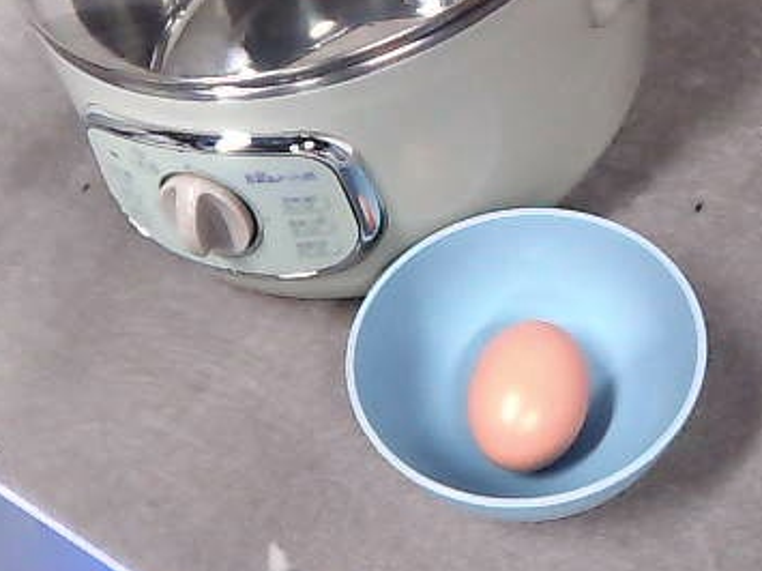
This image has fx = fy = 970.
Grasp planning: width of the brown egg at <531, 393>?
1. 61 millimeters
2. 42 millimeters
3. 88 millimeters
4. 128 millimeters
2.
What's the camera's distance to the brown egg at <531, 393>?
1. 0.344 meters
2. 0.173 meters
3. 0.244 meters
1.
